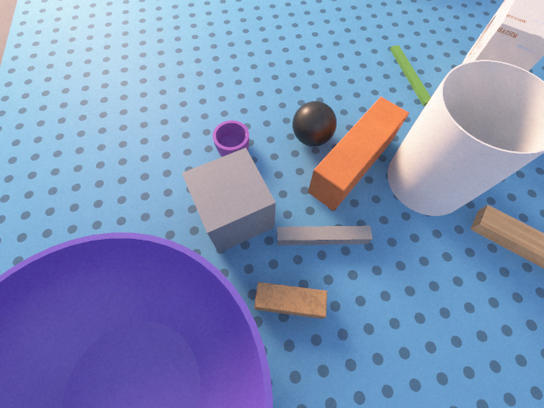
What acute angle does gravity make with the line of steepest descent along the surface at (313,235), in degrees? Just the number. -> 89
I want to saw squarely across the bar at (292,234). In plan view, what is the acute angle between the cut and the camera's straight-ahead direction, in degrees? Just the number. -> 1
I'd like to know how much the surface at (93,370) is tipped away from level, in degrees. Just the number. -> 0
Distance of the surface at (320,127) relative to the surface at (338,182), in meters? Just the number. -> 0.061
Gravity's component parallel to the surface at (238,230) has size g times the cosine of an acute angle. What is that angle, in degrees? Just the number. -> 0
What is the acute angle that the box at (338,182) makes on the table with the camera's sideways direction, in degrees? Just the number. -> 50
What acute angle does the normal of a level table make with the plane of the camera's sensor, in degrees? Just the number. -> 65
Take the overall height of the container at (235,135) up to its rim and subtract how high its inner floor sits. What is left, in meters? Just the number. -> 0.016
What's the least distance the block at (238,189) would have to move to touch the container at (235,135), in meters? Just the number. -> 0.024
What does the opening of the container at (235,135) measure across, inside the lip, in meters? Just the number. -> 0.029
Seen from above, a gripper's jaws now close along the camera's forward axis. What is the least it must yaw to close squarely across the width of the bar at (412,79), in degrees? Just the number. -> 76
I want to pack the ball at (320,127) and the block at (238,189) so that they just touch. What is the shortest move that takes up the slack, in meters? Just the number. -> 0.059
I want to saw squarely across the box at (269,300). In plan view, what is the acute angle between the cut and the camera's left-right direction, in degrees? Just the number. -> 84
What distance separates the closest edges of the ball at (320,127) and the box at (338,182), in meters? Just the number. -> 0.015
